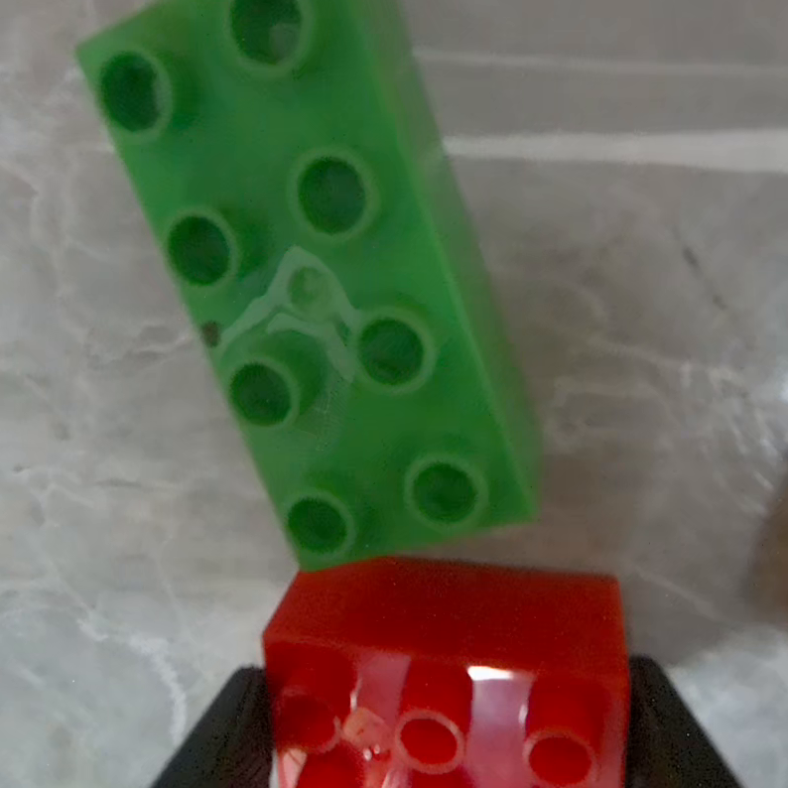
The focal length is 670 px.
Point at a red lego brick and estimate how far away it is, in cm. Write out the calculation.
Pixel: (450, 685)
Endpoints: (271, 711), (625, 737)
Span in pixels = √((625 − 271)² + (737 − 711)²) = 355 px
Actual span ≈ 4.7 cm
Distance = focal length × actual span / span in pixels = 670 × 4.7 / 355 = 8.9 cm
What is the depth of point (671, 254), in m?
0.08
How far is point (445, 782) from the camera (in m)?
0.09
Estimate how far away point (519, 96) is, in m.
0.08
